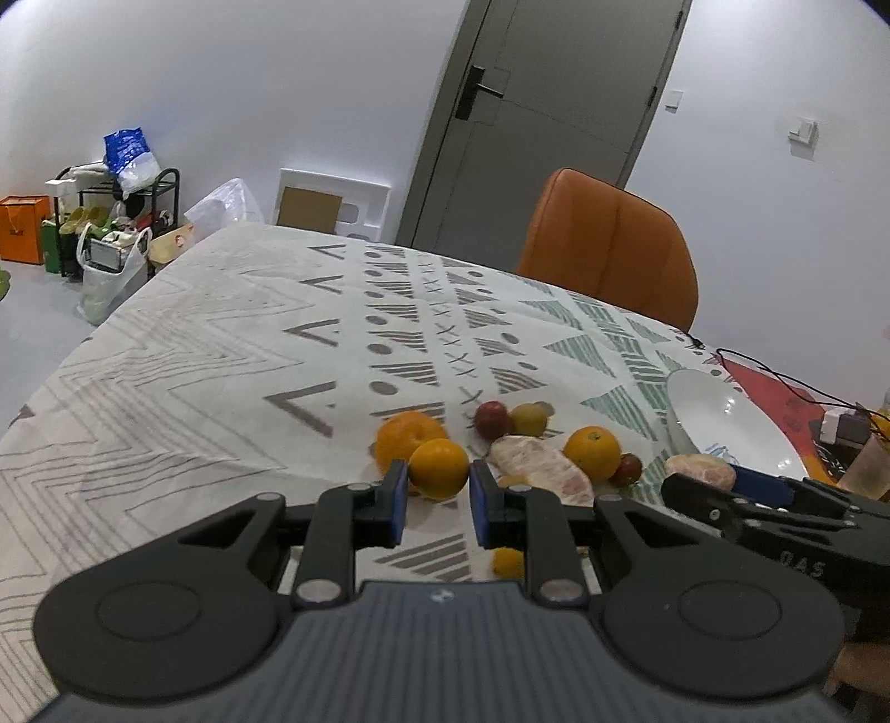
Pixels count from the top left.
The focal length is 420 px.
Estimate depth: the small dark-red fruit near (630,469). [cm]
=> 25.9
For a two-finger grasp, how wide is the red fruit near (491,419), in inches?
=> 0.9
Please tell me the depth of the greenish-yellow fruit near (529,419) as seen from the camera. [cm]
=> 26.9
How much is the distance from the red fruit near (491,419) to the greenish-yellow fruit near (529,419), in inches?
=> 1.1
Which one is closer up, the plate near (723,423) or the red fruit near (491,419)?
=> red fruit
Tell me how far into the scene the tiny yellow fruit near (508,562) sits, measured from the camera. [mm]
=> 186
